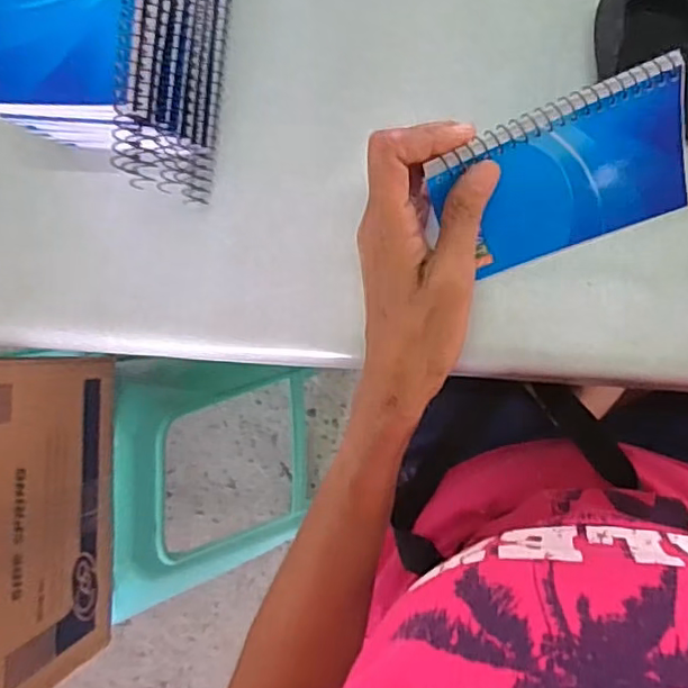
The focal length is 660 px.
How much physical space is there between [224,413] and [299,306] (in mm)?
860

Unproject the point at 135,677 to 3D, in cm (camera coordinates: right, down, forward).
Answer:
(-34.9, 56.4, 119.7)

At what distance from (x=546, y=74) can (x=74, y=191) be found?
0.923 feet

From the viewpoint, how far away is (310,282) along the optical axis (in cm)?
38.3

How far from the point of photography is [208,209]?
0.391 metres

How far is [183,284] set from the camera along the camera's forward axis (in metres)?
0.393

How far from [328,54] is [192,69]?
7.7 centimetres

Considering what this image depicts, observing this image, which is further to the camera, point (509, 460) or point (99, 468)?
point (99, 468)

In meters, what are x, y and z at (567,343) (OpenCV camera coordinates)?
(0.122, 0.000, 0.352)

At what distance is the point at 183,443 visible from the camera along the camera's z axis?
1.203 m

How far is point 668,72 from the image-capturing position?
0.951 ft

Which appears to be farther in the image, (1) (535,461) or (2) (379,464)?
(1) (535,461)

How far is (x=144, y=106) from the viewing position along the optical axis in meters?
0.323

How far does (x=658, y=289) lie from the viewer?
341 mm

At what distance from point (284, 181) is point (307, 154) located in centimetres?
2.0

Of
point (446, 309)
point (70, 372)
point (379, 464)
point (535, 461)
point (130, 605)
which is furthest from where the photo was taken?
point (130, 605)

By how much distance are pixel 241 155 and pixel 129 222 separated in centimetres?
7.5

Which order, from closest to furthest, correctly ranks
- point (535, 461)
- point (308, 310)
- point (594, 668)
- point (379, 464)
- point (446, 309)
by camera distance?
point (594, 668) → point (446, 309) → point (379, 464) → point (308, 310) → point (535, 461)

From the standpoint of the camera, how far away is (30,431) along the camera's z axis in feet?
1.804

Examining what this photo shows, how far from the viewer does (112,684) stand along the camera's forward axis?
1.191 metres

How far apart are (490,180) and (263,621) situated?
260 millimetres

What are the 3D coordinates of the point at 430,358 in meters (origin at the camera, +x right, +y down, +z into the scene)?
(0.042, 0.006, 0.314)

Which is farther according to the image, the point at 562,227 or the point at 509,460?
the point at 509,460
